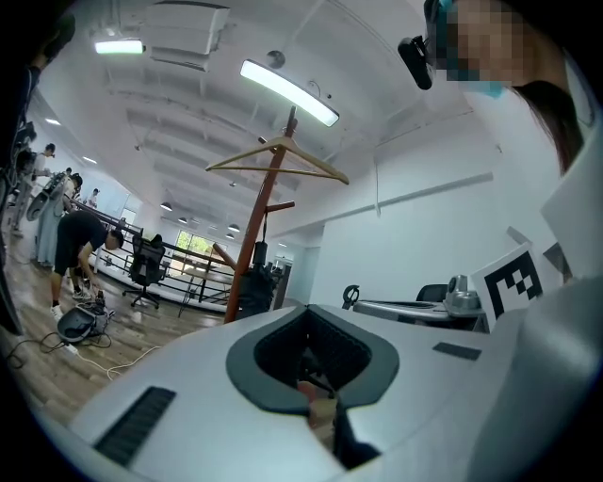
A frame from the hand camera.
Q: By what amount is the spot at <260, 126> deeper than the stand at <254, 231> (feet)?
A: About 5.8 ft.
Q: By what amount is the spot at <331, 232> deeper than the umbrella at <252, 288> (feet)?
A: About 6.4 ft.
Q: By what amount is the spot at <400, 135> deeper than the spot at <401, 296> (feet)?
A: About 1.3 ft.
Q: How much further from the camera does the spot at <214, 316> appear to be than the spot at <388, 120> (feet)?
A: by 2.4 ft
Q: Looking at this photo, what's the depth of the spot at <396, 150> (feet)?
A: Close to 5.0 ft.
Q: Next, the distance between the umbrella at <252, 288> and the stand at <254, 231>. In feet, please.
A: ~0.5 ft
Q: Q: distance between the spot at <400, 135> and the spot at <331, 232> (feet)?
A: My estimate is 5.9 ft.
